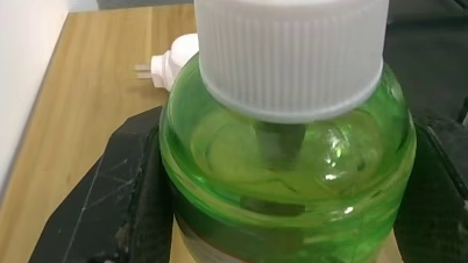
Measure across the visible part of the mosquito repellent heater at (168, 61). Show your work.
Real size ≈ 5.1 cm
Edges: (154, 83), (188, 34)
Apparent size = √((188 − 154)² + (83 − 34)²) = 60 px
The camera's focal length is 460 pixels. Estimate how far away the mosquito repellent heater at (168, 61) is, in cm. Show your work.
Depth = focal length × real size ÷ apparent size = 460 × 5.1 ÷ 60 = 39.1 cm
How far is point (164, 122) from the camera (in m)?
0.07
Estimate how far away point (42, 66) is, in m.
0.43
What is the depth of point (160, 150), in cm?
7.3
